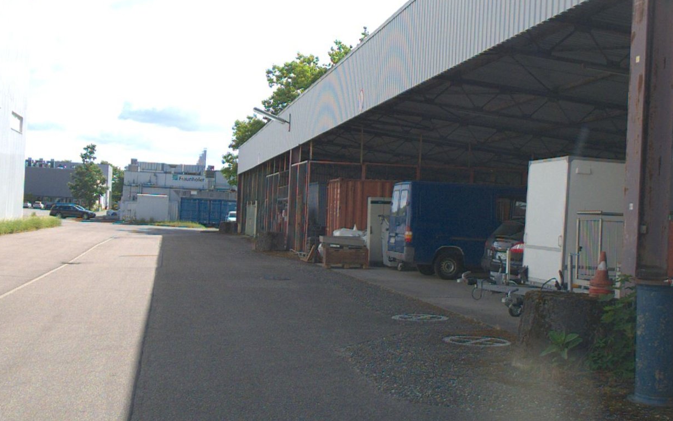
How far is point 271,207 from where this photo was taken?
44.5 meters

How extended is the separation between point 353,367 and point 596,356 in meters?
2.35

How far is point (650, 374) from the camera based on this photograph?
24.8ft

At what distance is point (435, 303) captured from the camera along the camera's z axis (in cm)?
1555

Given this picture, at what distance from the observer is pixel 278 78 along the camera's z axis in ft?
233

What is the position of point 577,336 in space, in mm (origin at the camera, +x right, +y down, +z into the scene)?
(2287, 1137, 8636)

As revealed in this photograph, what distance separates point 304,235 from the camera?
31.7 metres

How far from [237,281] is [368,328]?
25.9ft

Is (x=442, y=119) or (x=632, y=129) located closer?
(x=632, y=129)

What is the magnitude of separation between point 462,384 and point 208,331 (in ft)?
13.6

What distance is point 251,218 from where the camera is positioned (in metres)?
53.7

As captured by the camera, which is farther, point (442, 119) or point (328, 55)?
point (328, 55)

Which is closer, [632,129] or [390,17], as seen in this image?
[632,129]

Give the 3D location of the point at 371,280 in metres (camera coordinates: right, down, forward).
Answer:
(0.80, 1.53, 20.56)

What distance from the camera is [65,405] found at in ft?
22.8

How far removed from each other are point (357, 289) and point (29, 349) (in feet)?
31.4

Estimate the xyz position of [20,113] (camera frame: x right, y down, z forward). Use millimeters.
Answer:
(-20110, -5877, 55812)

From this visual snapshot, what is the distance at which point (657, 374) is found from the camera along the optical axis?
751 cm

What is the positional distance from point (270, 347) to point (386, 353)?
1333mm

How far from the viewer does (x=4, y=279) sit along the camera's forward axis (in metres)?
18.4

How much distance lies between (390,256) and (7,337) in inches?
538

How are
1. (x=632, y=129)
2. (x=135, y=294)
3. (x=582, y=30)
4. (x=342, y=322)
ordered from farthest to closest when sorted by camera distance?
(x=582, y=30), (x=135, y=294), (x=342, y=322), (x=632, y=129)

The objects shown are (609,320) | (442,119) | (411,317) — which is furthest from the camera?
(442,119)
